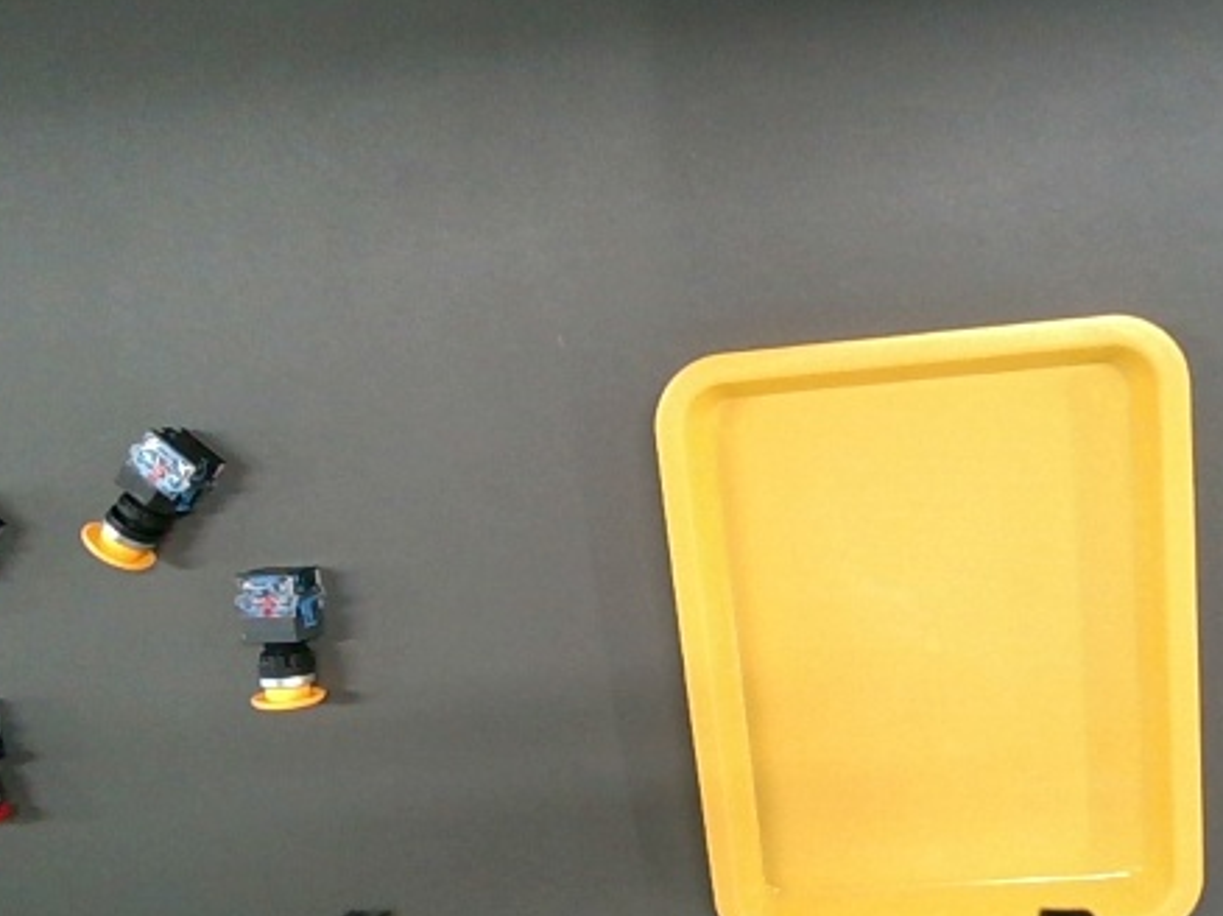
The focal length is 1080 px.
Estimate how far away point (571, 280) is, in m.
0.573
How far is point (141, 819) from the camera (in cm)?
66.7
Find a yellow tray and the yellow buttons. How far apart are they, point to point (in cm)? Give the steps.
Yellow tray: pixel (945, 632), depth ~ 58.7 cm
Yellow buttons: pixel (146, 495), depth ~ 59.5 cm
Gap across the image ~ 44.7 cm
Depth gap = 59.5 - 58.7 = 0.8 cm
Distance = sqrt(gap across the image**2 + depth gap**2) = sqrt(44.7**2 + 0.8**2) = 44.7 cm
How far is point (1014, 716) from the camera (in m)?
0.593
